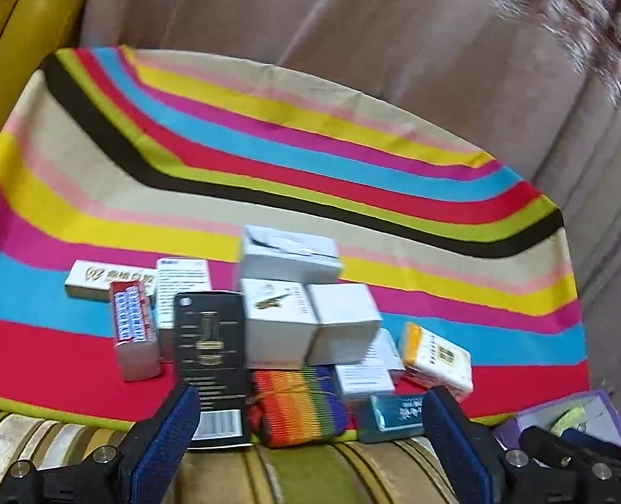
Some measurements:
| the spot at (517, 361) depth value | 344 mm. |
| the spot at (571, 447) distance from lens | 111 mm. |
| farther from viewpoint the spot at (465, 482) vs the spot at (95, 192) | The spot at (95, 192). |
